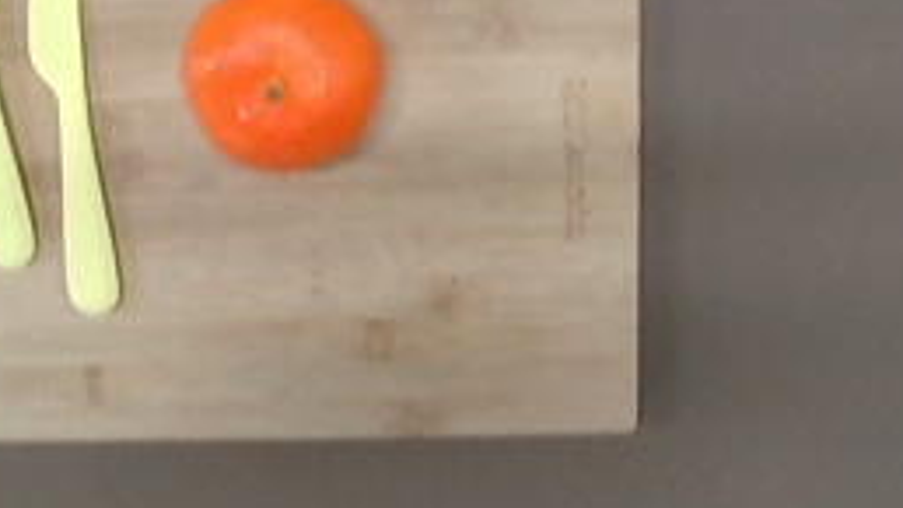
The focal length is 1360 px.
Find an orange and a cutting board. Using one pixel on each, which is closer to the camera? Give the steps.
Orange: at (278, 61), depth ≈ 49.4 cm
Cutting board: at (439, 282), depth ≈ 56.7 cm
Compare the depths: 49.4 < 56.7
Answer: orange
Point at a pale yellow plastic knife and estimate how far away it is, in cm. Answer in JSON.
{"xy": [57, 19], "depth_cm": 54.4}
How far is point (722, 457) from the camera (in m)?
0.595
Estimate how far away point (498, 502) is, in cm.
60.0
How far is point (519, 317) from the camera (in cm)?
57.0
